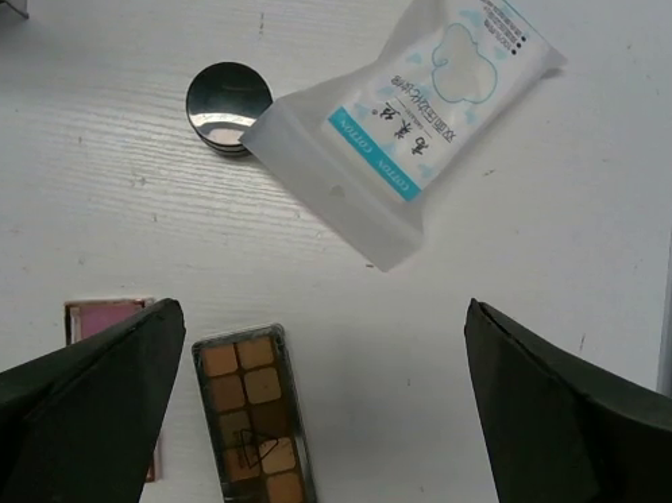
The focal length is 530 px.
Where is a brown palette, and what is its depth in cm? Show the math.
Position in the image: (258, 438)
Opposite edges: (215, 452), (304, 433)
Span in pixels = √((304 - 215)² + (452 - 433)²) = 91 px
Actual span ≈ 5.2 cm
Distance from the camera = focal length · actual span / span in pixels = 530 · 5.2 / 91 = 30.3 cm
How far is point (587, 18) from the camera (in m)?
0.327
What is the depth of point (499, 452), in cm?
11.8
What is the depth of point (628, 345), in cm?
33.2
